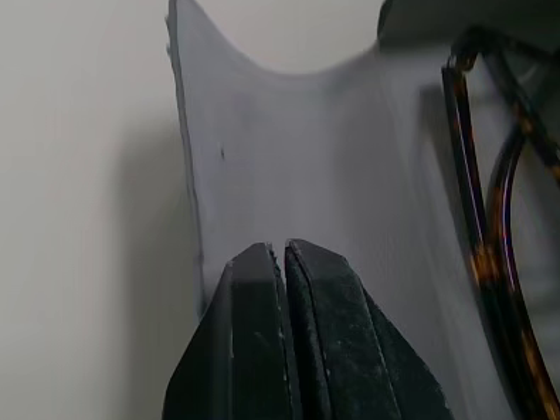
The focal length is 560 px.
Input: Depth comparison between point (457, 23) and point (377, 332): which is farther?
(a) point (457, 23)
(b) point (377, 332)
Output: (a) point (457, 23)
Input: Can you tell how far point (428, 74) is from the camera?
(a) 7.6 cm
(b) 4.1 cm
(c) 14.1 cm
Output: (c) 14.1 cm
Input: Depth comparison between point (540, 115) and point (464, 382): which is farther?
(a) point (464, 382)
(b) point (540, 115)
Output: (b) point (540, 115)
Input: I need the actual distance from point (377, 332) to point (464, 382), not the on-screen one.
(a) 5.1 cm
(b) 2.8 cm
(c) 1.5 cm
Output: (a) 5.1 cm
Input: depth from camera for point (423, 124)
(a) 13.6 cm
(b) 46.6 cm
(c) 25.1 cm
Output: (a) 13.6 cm
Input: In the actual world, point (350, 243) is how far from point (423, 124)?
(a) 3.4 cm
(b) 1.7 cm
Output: (a) 3.4 cm
